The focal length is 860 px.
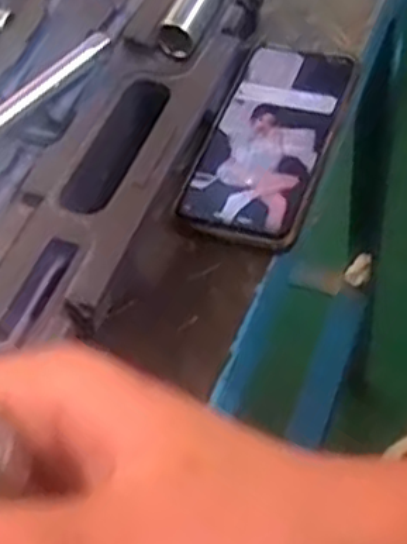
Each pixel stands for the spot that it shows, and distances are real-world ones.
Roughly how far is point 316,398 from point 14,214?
61.6cm

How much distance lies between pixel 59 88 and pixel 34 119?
0.081 feet

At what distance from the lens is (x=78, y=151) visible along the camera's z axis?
0.499m

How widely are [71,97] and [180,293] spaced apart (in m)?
0.148

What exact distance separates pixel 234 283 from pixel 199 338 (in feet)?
0.133

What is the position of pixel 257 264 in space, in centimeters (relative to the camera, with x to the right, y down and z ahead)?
(3.1, -0.5, 49.3)

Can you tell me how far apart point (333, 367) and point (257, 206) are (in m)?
0.558

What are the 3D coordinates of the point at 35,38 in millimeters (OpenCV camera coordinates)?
(-109, -152, 564)

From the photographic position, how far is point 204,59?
0.540m

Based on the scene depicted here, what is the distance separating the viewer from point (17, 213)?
49.2cm

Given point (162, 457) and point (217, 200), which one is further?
point (217, 200)

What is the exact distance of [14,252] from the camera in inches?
18.63

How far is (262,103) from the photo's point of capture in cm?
54.5

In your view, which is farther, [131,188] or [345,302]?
[345,302]

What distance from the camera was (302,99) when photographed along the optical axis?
541 millimetres

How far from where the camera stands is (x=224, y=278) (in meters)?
0.490

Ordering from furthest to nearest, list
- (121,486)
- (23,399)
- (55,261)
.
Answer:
(55,261) → (23,399) → (121,486)

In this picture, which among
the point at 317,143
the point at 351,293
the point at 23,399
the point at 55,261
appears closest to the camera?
the point at 23,399

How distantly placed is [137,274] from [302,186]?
111mm

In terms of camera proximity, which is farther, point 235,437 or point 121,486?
point 235,437

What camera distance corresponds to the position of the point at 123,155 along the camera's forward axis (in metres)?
0.559

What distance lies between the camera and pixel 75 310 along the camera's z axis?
0.443m

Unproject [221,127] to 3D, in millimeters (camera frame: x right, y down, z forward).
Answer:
(12, -91, 542)
